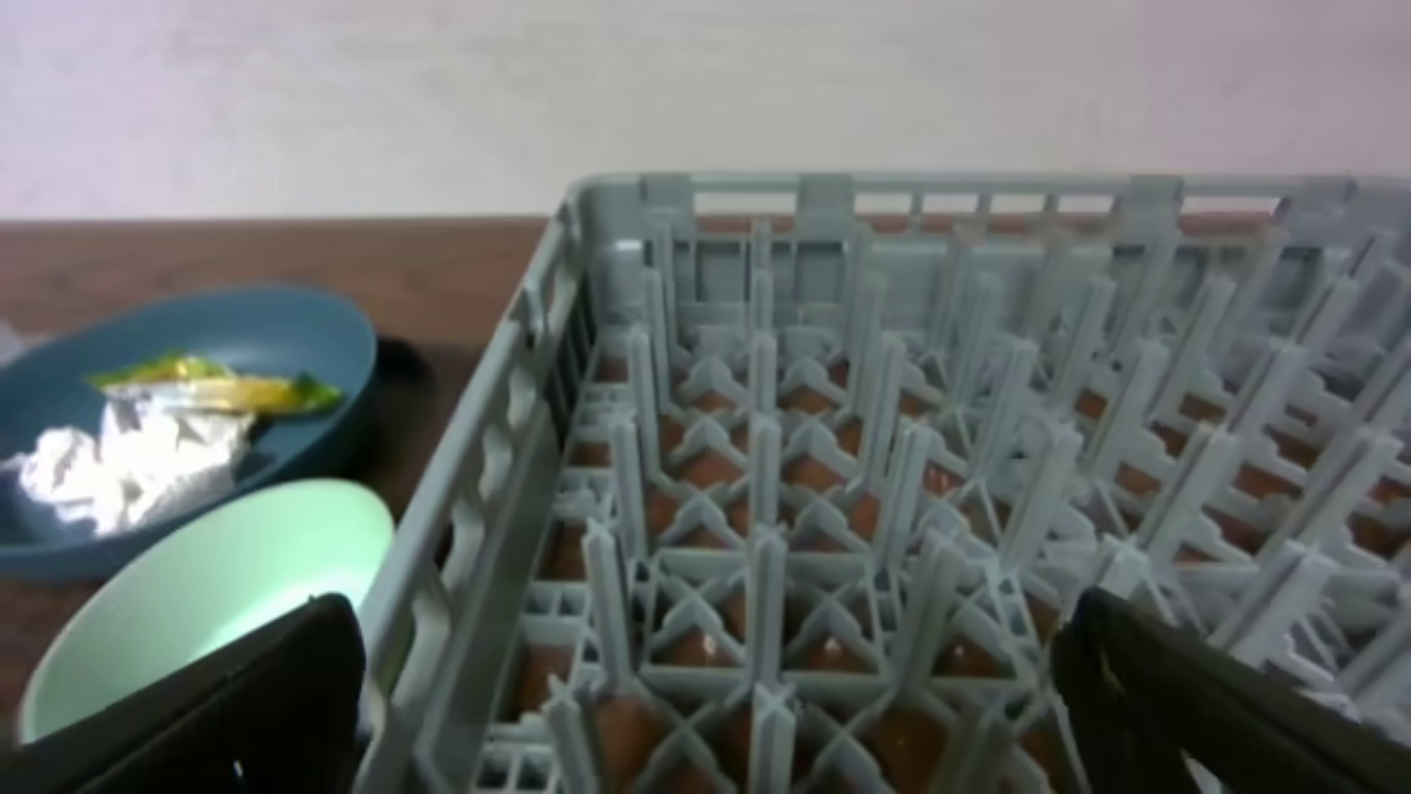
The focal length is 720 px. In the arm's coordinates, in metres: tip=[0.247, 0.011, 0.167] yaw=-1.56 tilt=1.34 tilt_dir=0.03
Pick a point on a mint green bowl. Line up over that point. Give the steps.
Mint green bowl: pixel (292, 543)
Spot straight below the gripper: below the image
Gap right in the image ≈ -0.176 m
Gap up in the image ≈ 0.139 m
Image right, in the arm's axes = (cos(yaw), sin(yaw)) = (cos(-1.56), sin(-1.56)) = (0.011, -1.000)
Image up, in the arm's axes = (-sin(yaw), cos(yaw)) = (1.000, 0.011)
Move = gap right * image right + gap up * image up = -0.176 * (0.011, -1.000) + 0.139 * (1.000, 0.011) = (0.137, 0.178) m
New position = tip + move = (0.247, 0.011) + (0.137, 0.178) = (0.384, 0.189) m
Length of the move = sqrt(0.137^2 + 0.178^2) = 0.225 m
Lined up before the move (within 0.02 m)? 0.225 >= 0.02, so no
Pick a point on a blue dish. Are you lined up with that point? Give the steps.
Blue dish: pixel (287, 331)
Spot straight below the gripper: below the image
Gap right in the image ≈ -0.253 m
Gap up in the image ≈ 0.298 m
Image right, in the arm's axes = (cos(yaw), sin(yaw)) = (cos(-1.56), sin(-1.56)) = (0.011, -1.000)
Image up, in the arm's axes = (-sin(yaw), cos(yaw)) = (1.000, 0.011)
Move = gap right * image right + gap up * image up = -0.253 * (0.011, -1.000) + 0.298 * (1.000, 0.011) = (0.295, 0.256) m
New position = tip + move = (0.247, 0.011) + (0.295, 0.256) = (0.542, 0.267) m
Length of the move = sqrt(0.295^2 + 0.256^2) = 0.391 m
Lined up (within 0.02 m)? 0.391 >= 0.02, so no
